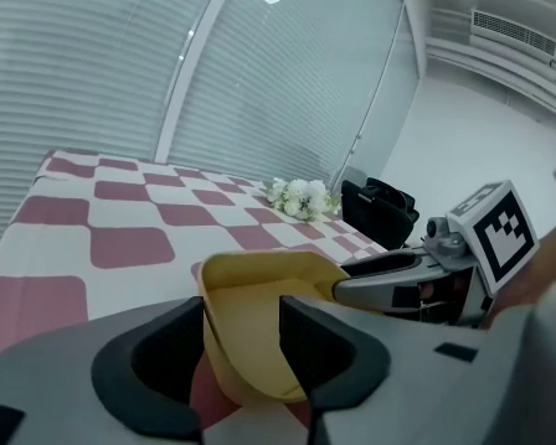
Q1. Check: the counter at (94, 248) nearer than 0.3 m to camera? (Y/N)
A1. Y.

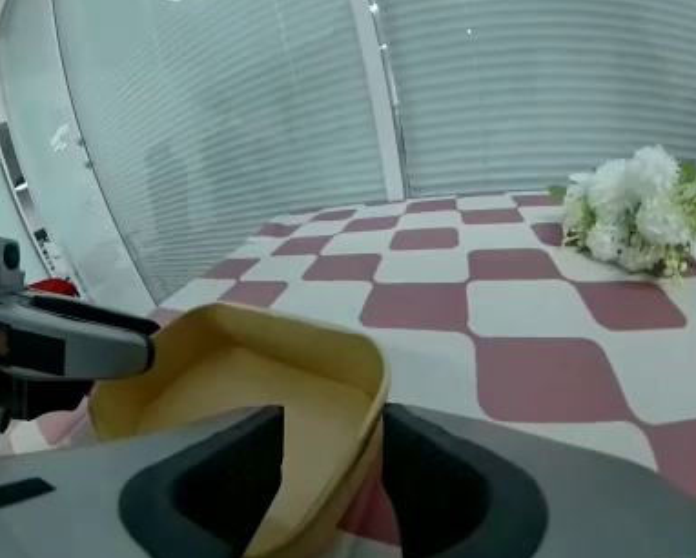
Q2. Check: the container at (234, 376) nearer than 0.067 m to camera? (Y/N)
A2. N.

